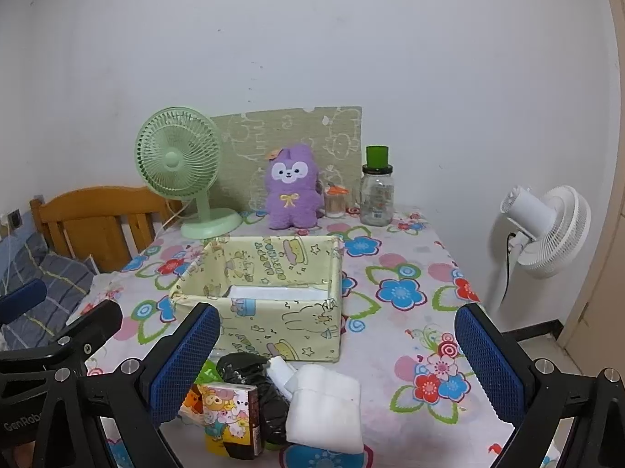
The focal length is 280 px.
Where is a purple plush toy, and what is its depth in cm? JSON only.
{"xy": [292, 189], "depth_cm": 66.2}
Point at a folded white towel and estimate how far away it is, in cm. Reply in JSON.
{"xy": [326, 410], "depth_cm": 21.9}
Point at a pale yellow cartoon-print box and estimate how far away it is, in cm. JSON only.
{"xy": [267, 301], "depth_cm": 27.4}
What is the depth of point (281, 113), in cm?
70.4
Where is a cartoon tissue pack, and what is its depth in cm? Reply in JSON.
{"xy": [230, 417], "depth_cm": 19.6}
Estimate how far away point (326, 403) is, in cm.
22.6
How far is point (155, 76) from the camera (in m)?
0.631
